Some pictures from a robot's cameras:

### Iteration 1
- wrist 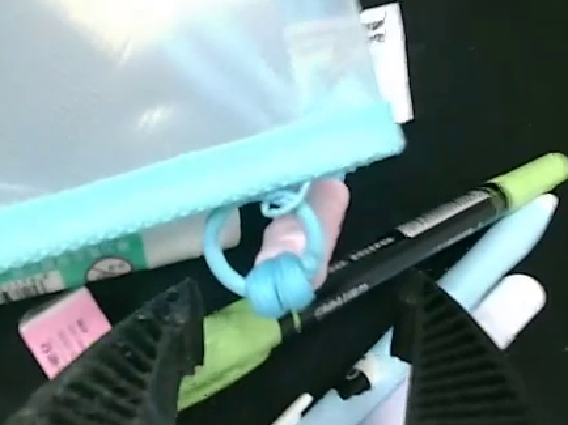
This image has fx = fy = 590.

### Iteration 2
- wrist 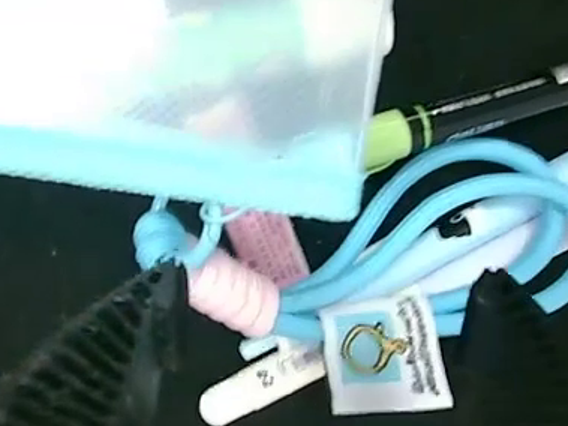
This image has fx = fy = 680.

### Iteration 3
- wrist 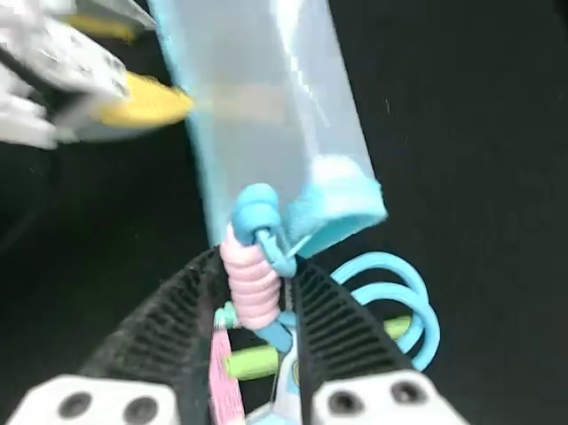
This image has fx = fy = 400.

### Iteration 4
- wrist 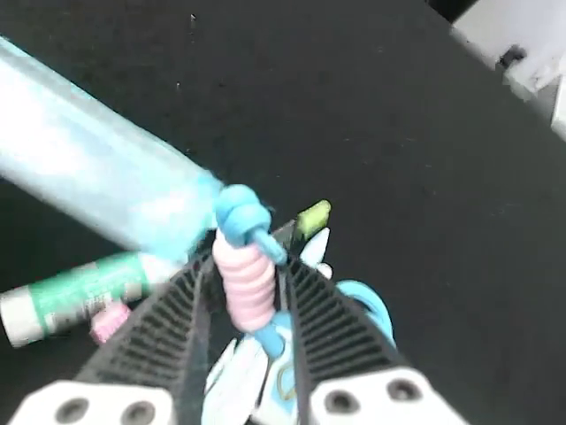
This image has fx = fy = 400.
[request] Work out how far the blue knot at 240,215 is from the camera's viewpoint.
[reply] About 110 mm.
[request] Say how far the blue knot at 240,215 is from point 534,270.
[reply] About 303 mm.
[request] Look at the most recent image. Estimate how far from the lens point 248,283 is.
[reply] About 118 mm.
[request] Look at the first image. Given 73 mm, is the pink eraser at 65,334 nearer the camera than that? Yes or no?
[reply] No.
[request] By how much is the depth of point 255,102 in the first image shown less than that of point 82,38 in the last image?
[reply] 104 mm.
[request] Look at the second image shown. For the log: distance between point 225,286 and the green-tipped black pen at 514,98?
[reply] About 87 mm.
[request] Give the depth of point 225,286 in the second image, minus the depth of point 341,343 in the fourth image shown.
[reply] 76 mm.
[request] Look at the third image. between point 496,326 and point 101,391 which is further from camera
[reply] Point 496,326.
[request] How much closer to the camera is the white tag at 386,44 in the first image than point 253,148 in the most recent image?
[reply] 103 mm.
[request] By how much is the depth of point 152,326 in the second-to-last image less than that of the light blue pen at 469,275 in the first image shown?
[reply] 70 mm.
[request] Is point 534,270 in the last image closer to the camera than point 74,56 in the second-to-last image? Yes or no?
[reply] No.
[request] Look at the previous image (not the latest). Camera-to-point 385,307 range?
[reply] About 296 mm.
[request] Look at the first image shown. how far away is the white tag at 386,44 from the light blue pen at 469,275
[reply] About 67 mm.
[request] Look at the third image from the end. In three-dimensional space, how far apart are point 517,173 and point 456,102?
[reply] About 25 mm.
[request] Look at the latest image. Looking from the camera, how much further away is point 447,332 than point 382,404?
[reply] About 193 mm.
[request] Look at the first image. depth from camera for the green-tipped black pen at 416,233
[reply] About 154 mm.
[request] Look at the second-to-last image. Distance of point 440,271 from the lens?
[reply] About 315 mm.
